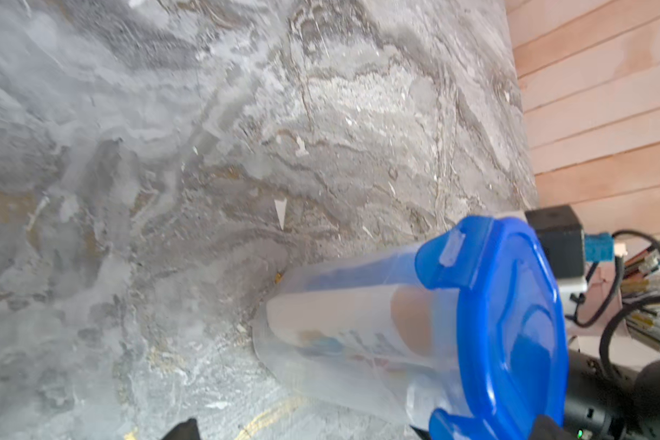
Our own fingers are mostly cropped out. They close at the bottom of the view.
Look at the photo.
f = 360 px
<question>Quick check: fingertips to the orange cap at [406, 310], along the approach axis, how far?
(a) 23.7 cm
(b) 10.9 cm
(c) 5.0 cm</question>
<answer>(c) 5.0 cm</answer>
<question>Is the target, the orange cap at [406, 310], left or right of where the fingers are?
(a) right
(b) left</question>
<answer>(a) right</answer>
